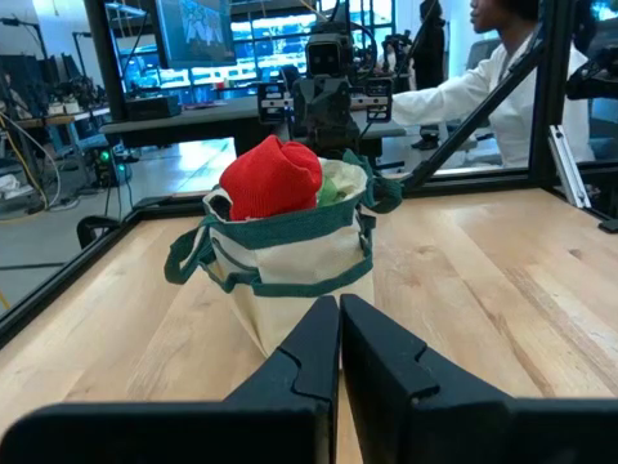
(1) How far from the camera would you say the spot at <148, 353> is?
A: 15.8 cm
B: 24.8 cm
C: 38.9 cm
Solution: C
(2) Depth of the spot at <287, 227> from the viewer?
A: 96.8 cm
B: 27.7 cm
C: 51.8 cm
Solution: B
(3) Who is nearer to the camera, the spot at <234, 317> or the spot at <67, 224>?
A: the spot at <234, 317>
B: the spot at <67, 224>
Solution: A
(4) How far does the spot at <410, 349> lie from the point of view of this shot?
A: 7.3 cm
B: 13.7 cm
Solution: A
